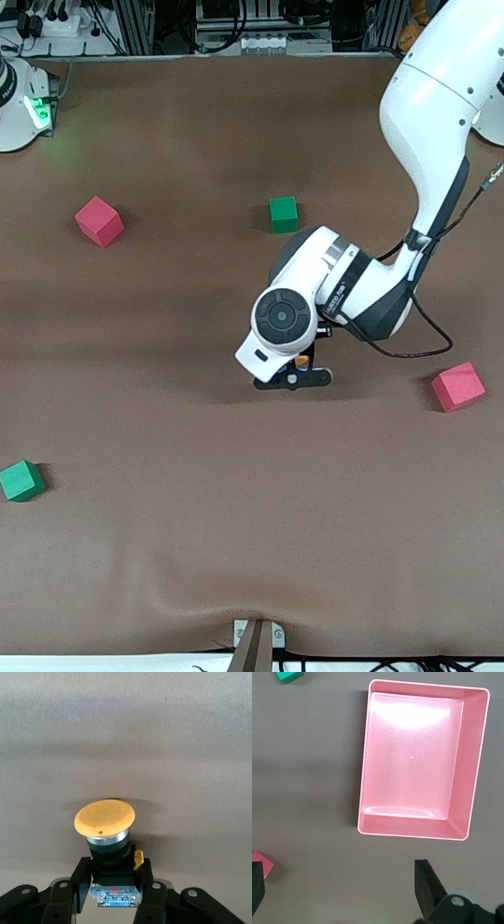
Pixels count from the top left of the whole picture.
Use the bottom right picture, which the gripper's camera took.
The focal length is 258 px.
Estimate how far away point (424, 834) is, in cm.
56.6
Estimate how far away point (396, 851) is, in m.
0.670
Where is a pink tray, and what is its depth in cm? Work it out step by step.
Position in the image: (474, 763)
Opposite edges: (363, 756), (478, 766)
Apparent span = √((478 - 363)² + (766 - 756)²) = 115 px
Real span ≈ 25.6 cm
Depth = focal length · real span / apparent span = 258 · 25.6 / 115 = 57.4 cm
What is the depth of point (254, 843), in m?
0.666
